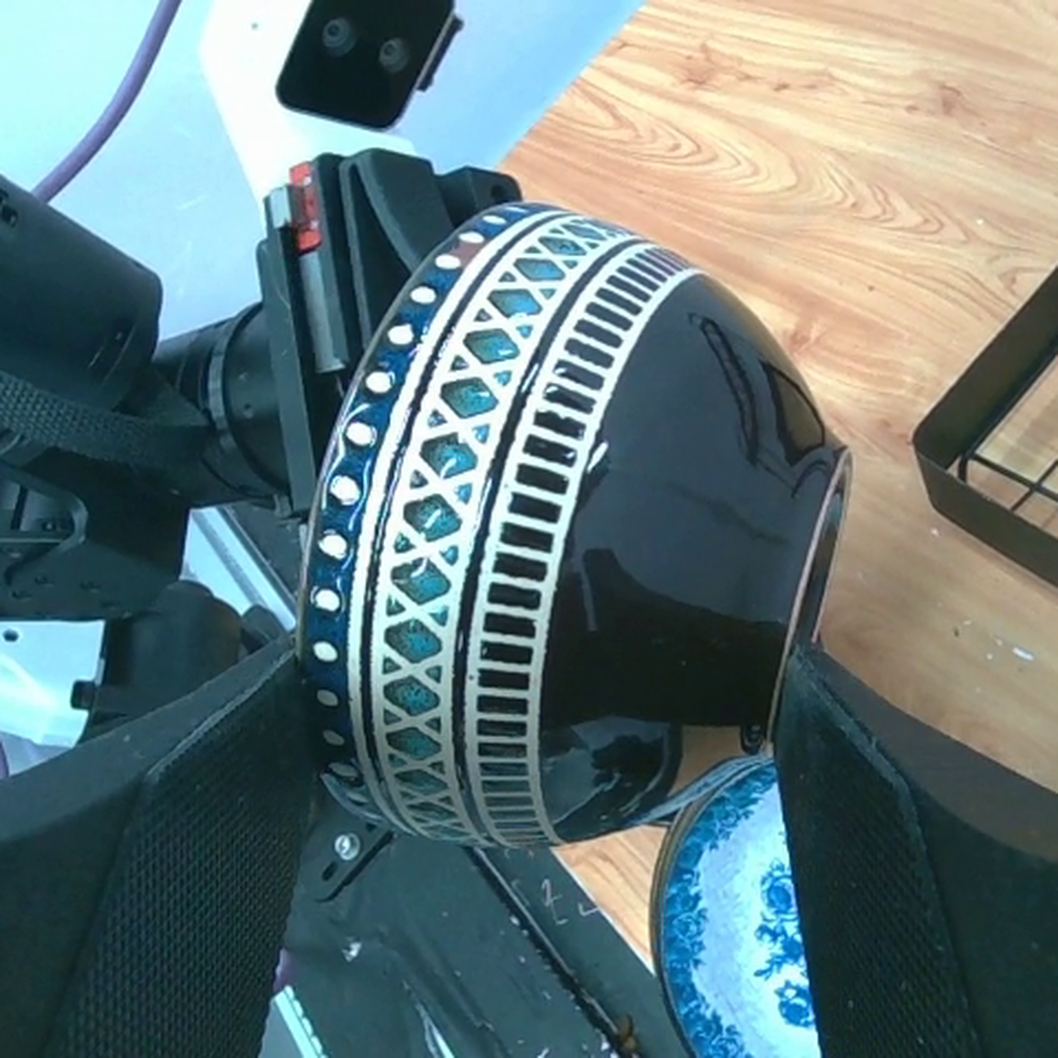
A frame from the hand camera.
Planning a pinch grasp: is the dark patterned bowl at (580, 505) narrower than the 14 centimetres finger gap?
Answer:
yes
